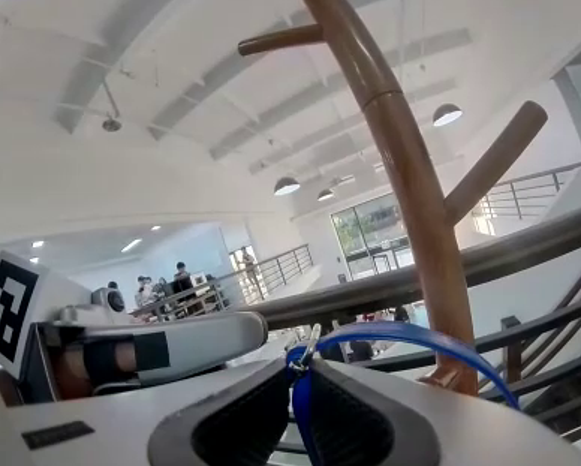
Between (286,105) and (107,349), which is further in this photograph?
(286,105)

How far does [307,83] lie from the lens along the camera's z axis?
11.741 feet

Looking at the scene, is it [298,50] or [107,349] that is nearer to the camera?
[107,349]

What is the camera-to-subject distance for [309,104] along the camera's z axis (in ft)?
12.749

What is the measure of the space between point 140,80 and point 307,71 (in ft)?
8.091

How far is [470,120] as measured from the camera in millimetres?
3648

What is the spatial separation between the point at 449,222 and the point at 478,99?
512.4 cm

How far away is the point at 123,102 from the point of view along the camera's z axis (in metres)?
2.485

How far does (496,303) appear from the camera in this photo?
148.9 centimetres

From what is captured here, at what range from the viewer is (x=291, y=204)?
570.8 centimetres

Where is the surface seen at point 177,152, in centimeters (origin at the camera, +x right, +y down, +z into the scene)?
(-221.2, -160.8, 411.5)

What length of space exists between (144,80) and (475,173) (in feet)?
11.623

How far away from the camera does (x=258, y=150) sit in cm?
479.7

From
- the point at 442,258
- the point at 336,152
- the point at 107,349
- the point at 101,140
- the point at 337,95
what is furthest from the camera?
the point at 336,152

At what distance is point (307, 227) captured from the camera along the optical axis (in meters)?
5.726

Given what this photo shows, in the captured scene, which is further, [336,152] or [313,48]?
[336,152]

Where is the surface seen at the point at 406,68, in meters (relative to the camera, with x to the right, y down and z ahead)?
(1.953, -2.893, 3.199)

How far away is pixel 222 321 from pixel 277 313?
19.09 inches

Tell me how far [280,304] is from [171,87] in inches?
136.38

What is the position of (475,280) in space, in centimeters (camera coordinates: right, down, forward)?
(39.1, 9.5, 38.6)

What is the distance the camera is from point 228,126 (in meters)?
4.019

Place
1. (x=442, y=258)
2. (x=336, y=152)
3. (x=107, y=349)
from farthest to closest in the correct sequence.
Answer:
(x=336, y=152) > (x=442, y=258) > (x=107, y=349)

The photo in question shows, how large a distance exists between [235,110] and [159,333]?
4275 mm
